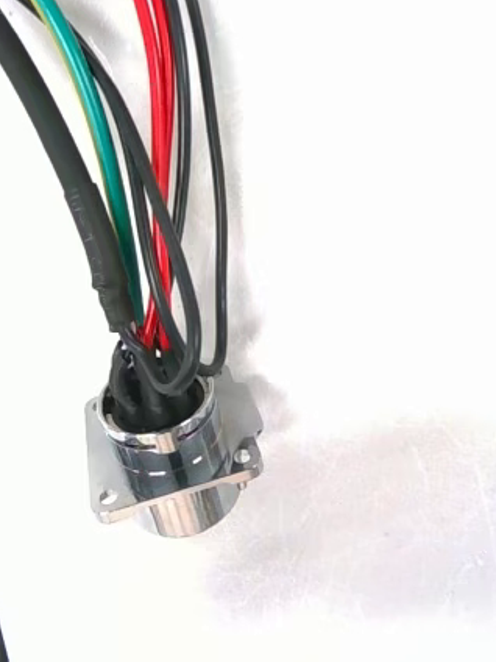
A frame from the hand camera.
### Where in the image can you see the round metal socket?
column 178, row 459

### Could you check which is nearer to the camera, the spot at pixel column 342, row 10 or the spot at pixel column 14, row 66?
The spot at pixel column 14, row 66.

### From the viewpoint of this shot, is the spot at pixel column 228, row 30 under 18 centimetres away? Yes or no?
Yes.

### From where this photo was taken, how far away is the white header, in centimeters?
White header not visible.

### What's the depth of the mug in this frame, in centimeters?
Not in this picture.

